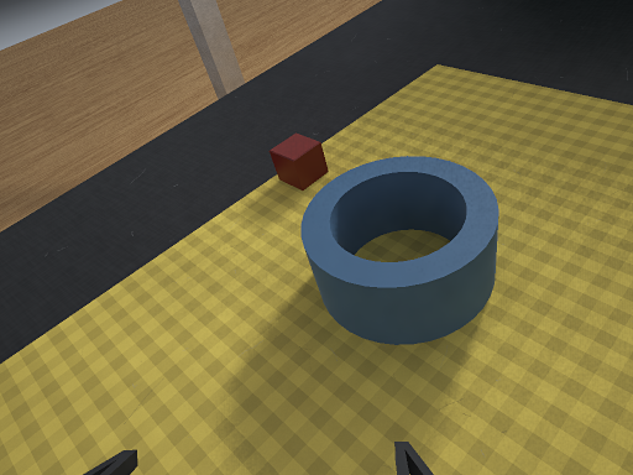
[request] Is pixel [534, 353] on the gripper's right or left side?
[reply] right
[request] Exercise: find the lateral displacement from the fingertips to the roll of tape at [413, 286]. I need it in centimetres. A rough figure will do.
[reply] right 5 centimetres
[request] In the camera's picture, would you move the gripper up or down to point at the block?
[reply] up
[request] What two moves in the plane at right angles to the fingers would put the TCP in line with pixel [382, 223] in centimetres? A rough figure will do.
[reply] right 4 centimetres and up 6 centimetres
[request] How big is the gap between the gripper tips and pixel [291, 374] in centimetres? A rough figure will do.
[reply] 12 centimetres
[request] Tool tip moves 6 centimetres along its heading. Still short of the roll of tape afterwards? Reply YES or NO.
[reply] YES
